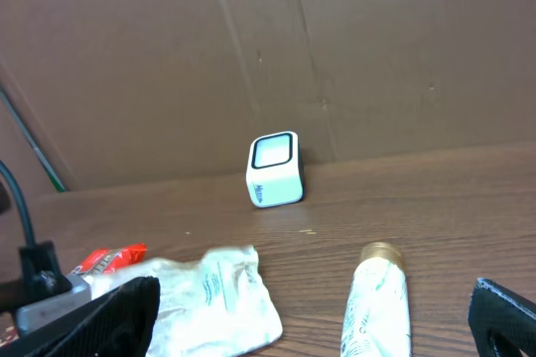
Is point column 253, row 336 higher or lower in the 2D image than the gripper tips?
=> Lower.
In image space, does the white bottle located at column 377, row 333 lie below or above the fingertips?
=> Below.
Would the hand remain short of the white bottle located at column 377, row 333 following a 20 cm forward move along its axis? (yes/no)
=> No.
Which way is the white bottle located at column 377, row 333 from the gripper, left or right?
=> Right.
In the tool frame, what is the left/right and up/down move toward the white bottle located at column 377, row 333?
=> 4.9 cm right, then 13.5 cm down.
